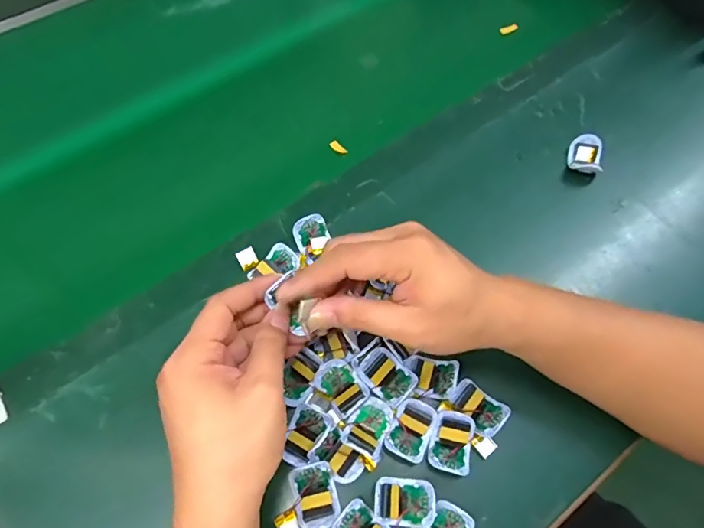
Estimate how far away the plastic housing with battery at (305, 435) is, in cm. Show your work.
Edge pixels: (319, 408), (285, 461)
Physical span ≈ 4.6 cm
Span in the image = √((319 − 285)² + (461 − 408)²) = 63 px
Focal length ≈ 470 px
Depth = focal length × physical span ÷ span in the image = 470 × 4.6 ÷ 63 = 34.3 cm
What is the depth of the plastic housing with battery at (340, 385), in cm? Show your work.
Edge pixels: (321, 366), (355, 408)
Physical span ≈ 4.1 cm
Span in the image = √((355 − 321)² + (408 − 366)²) = 54 px
Depth = focal length × physical span ÷ span in the image = 470 × 4.1 ÷ 54 = 35.7 cm
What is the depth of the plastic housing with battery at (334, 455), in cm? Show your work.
Edge pixels: (320, 440), (362, 473)
Physical span ≈ 3.9 cm
Span in the image = √((362 − 320)² + (473 − 440)²) = 53 px
Depth = focal length × physical span ÷ span in the image = 470 × 3.9 ÷ 53 = 34.6 cm
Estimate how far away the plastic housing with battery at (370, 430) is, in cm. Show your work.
Edge pixels: (378, 398), (359, 451)
Physical span ≈ 4.2 cm
Span in the image = √((378 − 359)² + (451 − 398)²) = 56 px
Depth = focal length × physical span ÷ span in the image = 470 × 4.2 ÷ 56 = 35.2 cm
